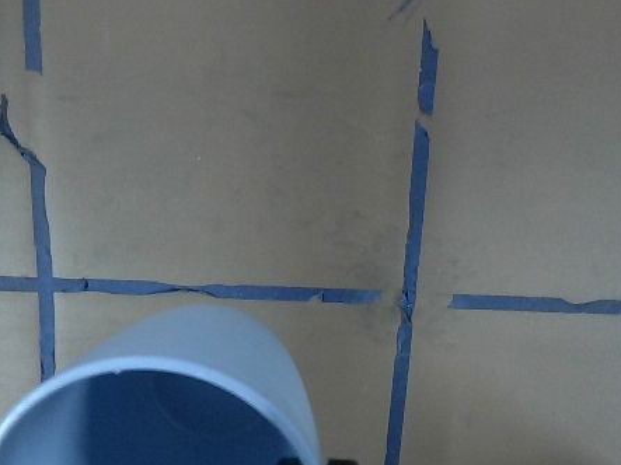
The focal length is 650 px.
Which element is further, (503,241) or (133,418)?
(503,241)

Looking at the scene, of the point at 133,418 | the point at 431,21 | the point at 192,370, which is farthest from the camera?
the point at 431,21

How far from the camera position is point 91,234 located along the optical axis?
404 mm

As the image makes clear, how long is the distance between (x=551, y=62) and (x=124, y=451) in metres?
0.33

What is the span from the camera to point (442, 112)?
0.40 m

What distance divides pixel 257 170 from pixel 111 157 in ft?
0.29

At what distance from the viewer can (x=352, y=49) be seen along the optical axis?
15.32 inches

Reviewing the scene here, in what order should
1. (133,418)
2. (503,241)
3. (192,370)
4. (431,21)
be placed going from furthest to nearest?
1. (503,241)
2. (431,21)
3. (133,418)
4. (192,370)

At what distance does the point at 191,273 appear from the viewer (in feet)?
1.35

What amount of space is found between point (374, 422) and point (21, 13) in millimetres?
340

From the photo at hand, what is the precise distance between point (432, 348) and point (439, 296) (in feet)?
0.12

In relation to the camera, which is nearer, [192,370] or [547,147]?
[192,370]

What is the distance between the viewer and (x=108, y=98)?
1.273 ft

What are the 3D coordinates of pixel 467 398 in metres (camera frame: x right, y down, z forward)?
(0.106, 0.112, 0.438)

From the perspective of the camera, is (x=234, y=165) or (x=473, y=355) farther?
(x=473, y=355)

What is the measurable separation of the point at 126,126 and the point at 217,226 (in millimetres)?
82

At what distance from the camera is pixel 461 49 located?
0.39 metres

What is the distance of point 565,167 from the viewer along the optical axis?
0.41 meters

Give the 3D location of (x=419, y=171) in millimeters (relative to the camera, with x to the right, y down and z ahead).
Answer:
(67, -37, 406)

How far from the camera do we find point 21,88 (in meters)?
0.39

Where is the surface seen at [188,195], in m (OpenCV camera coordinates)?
(-0.076, -0.023, 0.402)

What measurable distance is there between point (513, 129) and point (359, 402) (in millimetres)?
201

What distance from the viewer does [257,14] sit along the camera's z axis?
0.38 metres
